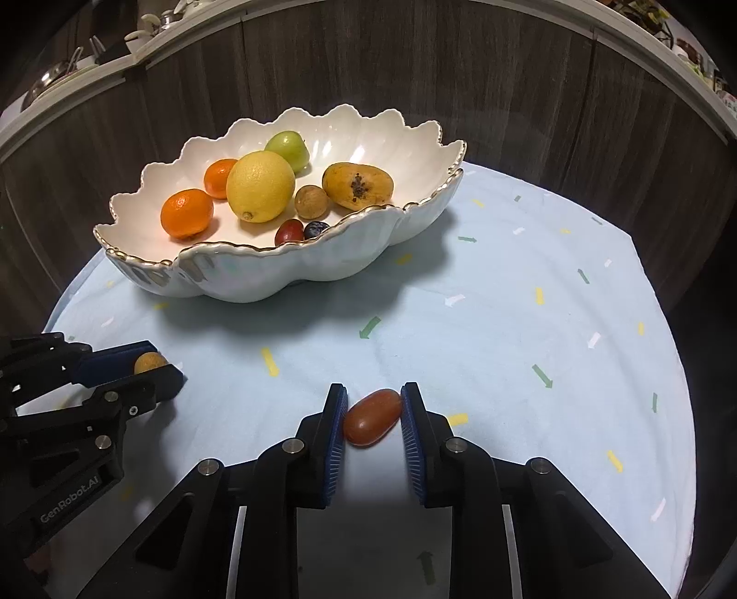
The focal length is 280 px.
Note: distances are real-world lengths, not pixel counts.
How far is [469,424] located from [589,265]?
0.603 feet

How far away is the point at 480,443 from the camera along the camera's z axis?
0.110 meters

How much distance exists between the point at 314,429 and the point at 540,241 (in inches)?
8.82

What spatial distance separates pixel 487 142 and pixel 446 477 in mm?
476

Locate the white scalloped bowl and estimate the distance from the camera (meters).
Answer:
[286,272], 0.116 meters

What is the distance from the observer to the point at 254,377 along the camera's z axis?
0.131 metres

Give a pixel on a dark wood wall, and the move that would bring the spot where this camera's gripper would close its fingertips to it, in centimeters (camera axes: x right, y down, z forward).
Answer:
[507, 92], offset (20.2, -37.7, 16.1)

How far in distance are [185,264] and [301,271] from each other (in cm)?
5.0

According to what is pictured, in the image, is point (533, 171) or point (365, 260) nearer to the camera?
point (365, 260)

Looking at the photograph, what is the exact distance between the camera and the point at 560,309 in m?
0.158

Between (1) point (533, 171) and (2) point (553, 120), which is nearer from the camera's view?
(2) point (553, 120)

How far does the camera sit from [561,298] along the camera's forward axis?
0.539 feet

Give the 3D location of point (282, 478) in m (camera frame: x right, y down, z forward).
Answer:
(-0.023, 0.042, 0.063)

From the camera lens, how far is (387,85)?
340 mm

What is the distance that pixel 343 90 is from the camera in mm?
363

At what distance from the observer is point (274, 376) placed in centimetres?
13.2

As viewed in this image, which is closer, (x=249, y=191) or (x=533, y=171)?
(x=249, y=191)

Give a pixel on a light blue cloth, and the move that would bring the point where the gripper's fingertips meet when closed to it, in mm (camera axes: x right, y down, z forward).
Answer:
[530, 323], offset (93, -34, 23)

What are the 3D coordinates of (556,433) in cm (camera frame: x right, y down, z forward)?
(8.9, 5.6, 10.9)

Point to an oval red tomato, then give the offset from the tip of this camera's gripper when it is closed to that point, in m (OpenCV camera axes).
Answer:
(372, 417), offset (-0.001, 0.002, -0.022)

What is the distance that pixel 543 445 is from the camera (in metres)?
0.106
